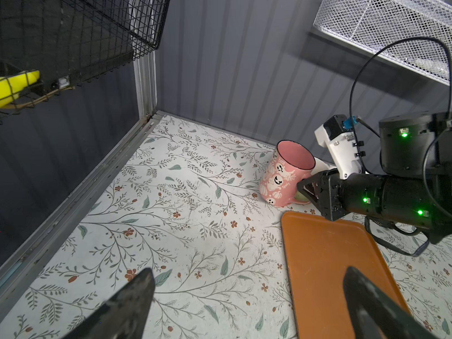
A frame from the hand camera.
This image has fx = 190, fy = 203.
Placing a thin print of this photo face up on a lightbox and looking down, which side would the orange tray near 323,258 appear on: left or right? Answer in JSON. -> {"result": "right"}
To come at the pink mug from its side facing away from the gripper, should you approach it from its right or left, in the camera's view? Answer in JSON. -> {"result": "right"}
